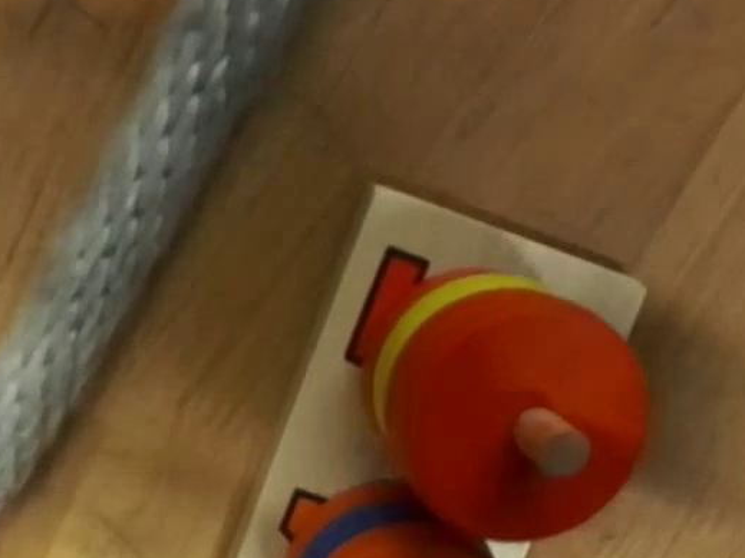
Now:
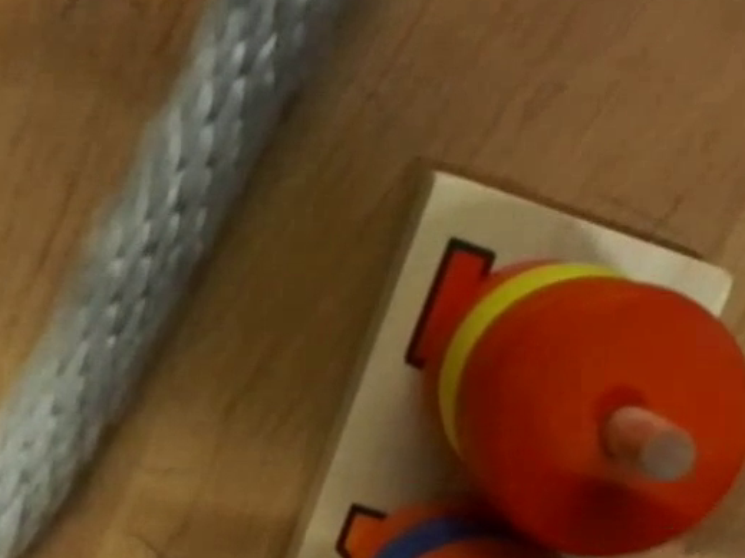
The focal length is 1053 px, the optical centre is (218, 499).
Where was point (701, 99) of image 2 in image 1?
[622, 122]
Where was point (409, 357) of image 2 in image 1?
[349, 355]
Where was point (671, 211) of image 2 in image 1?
[593, 224]
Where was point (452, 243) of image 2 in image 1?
[390, 251]
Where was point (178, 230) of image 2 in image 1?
[136, 234]
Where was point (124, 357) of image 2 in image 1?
[84, 350]
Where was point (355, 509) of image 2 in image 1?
[298, 493]
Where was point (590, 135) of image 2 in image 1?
[520, 153]
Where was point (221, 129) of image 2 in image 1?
[177, 142]
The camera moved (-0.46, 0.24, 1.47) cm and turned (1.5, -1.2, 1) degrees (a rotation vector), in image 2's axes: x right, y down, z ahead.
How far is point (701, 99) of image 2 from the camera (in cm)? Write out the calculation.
Match in image 1: (622, 122)
Lens distortion: small
Corrected for the turn = (622, 122) rotated by (-1.5, 1.2, -1) degrees = (637, 143)
Shift in x = 637 - 701 = -64 px
Pixels from centre = 637 - 218 = 419 px
Depth = (focal length × move right - pixels from centre × move ahead) / shift = (1053 × (-0.46) - 419 × 1.47) / (-64) = (-484.38 - 615.93) / (-64) = -1100.31 / (-64) = 17.2 cm
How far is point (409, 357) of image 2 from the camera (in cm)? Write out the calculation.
Match in image 1: (349, 355)
Lens distortion: small
Corrected for the turn = (349, 355) rotated by (-1.5, 1.2, -1) degrees = (369, 380)
Shift in x = 369 - 409 = -40 px
Pixels from centre = 369 - 218 = 151 px
Depth = (focal length × move right - pixels from centre × move ahead) / shift = (1053 × (-0.46) - 151 × 1.47) / (-40) = (-484.38 - 221.97) / (-40) = -706.35 / (-40) = 17.7 cm
